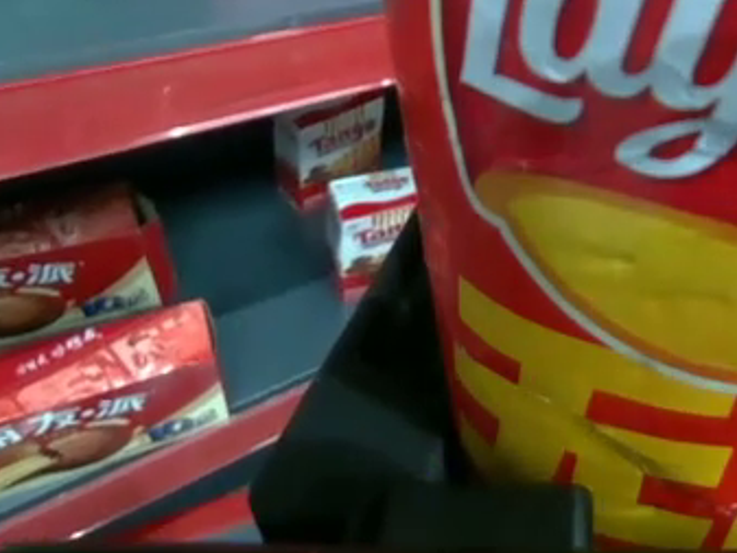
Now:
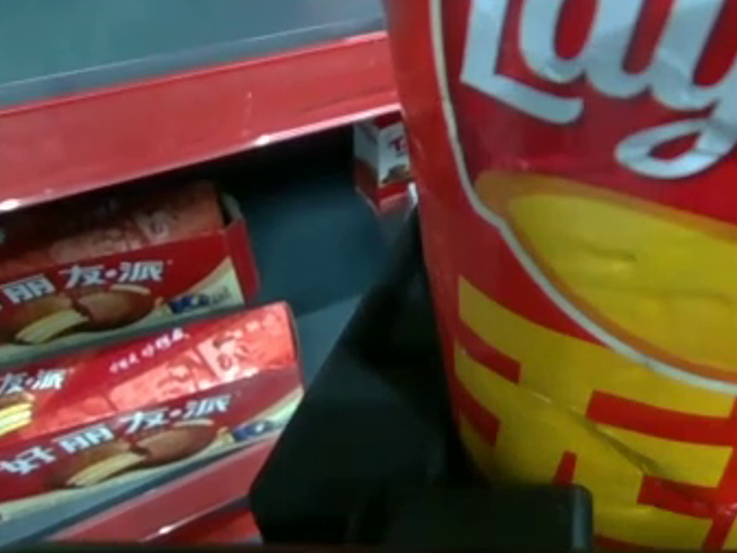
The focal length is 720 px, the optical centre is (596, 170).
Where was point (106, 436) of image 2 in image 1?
[13, 438]
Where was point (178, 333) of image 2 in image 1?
[90, 333]
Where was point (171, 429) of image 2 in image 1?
[84, 430]
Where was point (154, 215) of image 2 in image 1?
[64, 216]
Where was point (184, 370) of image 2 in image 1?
[97, 369]
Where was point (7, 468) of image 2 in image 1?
out of view
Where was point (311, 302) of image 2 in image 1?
[231, 301]
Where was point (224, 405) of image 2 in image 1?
[139, 403]
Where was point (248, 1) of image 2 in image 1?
[154, 0]
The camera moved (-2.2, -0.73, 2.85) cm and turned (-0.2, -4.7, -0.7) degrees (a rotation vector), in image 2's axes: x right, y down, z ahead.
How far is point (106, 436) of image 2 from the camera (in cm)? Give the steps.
Match in image 1: (13, 438)
Lens distortion: small
Corrected for the turn = (13, 438) rotated by (0.2, 4.7, 0.7) degrees = (103, 413)
Disparity in y = 413 - 436 = -23 px
Pixels from centre = 413 - 170 = 243 px
Depth = (focal length × move down - pixels from centre × move ahead) / disparity = (720 × (-0.73) - 243 × 2.85) / (-23) = (-525.6 - 692.55) / (-23) = -1218.15 / (-23) = 53.0 cm
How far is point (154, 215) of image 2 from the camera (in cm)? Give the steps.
Match in image 1: (64, 216)
Lens distortion: small
Corrected for the turn = (64, 216) rotated by (0.2, 4.7, 0.7) degrees = (150, 205)
Disparity in y = 205 - 215 = -10 px
Pixels from centre = 205 - 170 = 35 px
Depth = (focal length × move down - pixels from centre × move ahead) / disparity = (720 × (-0.73) - 35 × 2.85) / (-10) = (-525.6 - 99.75) / (-10) = -625.35 / (-10) = 62.5 cm
